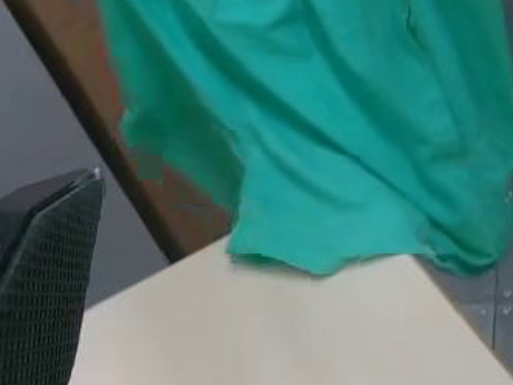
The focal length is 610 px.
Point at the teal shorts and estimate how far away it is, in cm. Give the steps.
Position in the image: (291, 68)
Edge pixels: (112, 63), (512, 58)
Size in pixels = sqrt((512 - 112)**2 + (63 - 58)**2) = 400 px
True size ~ 33.0 cm
Depth = focal length * true size / size in pixels = 610 * 33.0 / 400 = 50.3 cm
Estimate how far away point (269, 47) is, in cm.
49.0
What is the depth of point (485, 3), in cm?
46.5
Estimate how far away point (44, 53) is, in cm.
94.9
